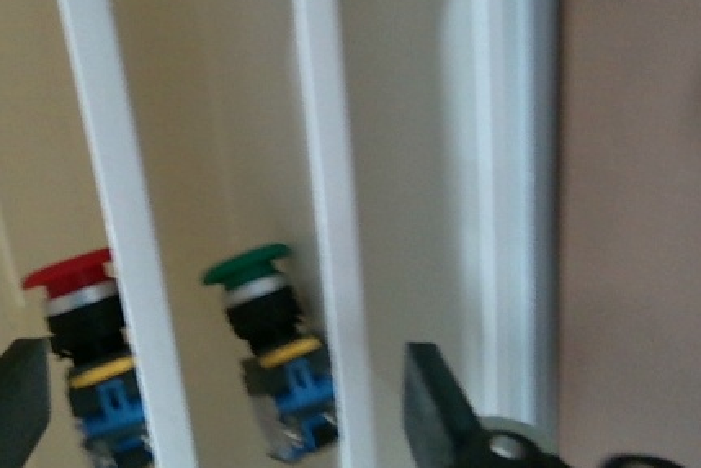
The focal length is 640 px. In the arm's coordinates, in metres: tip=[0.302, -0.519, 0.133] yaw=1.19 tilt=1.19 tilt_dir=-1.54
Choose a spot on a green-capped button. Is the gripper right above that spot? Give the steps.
Green-capped button: at (270, 347)
Where the gripper would land: (614, 241)
Offset right in the picture ≈ -0.050 m
Offset up in the picture ≈ -0.049 m
Picture right, in the arm's axes = (cos(yaw), sin(yaw)) = (cos(1.19), sin(1.19)) = (0.372, 0.928)
Picture up, in the arm's axes = (-sin(yaw), cos(yaw)) = (-0.928, 0.372)
Move = offset right × picture right + offset up × picture up = -0.050 × (0.372, 0.928) + (-0.049) × (-0.928, 0.372) = (0.027, -0.065) m
Target = tip + move = (0.302, -0.519) + (0.027, -0.065) = (0.329, -0.584) m
Distance to move = √(0.027² + (-0.065)²) = 0.070 m
Lined up (within 0.02 m)? 0.070 ≥ 0.02, so no
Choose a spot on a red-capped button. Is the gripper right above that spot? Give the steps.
Red-capped button: at (84, 354)
Where the gripper would land: (614, 241)
Offset right in the picture ≈ -0.066 m
Offset up in the picture ≈ -0.039 m
Picture right, in the arm's axes = (cos(yaw), sin(yaw)) = (cos(1.19), sin(1.19)) = (0.372, 0.928)
Picture up, in the arm's axes = (-sin(yaw), cos(yaw)) = (-0.928, 0.372)
Move = offset right × picture right + offset up × picture up = -0.066 × (0.372, 0.928) + (-0.039) × (-0.928, 0.372) = (0.012, -0.076) m
Target = tip + move = (0.302, -0.519) + (0.012, -0.076) = (0.314, -0.595) m
Distance to move = √(0.012² + (-0.076)²) = 0.077 m
Lined up (within 0.02 m)? 0.077 ≥ 0.02, so no
